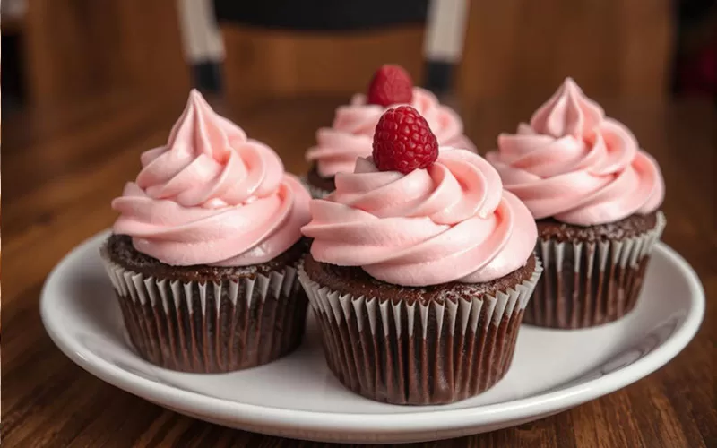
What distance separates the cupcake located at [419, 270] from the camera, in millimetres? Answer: Its depth is about 387 mm.
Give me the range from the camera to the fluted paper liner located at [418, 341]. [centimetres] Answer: About 40.0 cm.
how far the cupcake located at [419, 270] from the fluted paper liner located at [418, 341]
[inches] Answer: Close to 1.0 in.
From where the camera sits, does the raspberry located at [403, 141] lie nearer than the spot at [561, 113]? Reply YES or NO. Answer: YES
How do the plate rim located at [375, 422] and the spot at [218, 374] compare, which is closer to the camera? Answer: Closer: the plate rim located at [375, 422]
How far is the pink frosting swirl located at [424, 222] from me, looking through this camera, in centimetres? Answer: Close to 39.2 cm.
